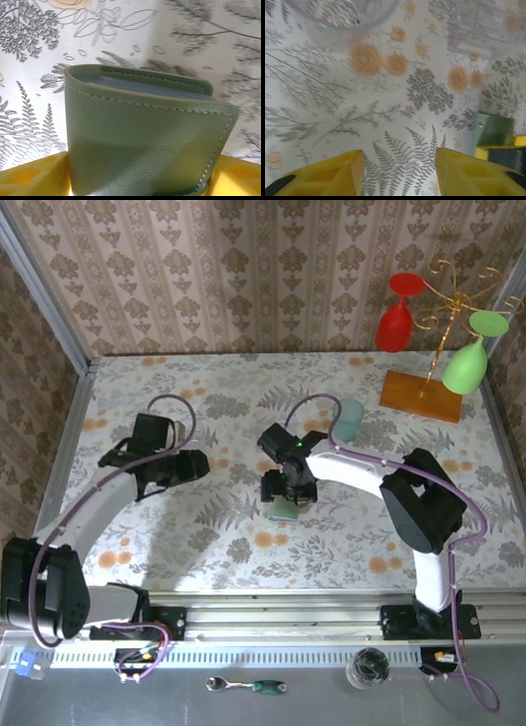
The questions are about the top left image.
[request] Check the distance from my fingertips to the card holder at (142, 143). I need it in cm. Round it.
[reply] ~4 centimeters.
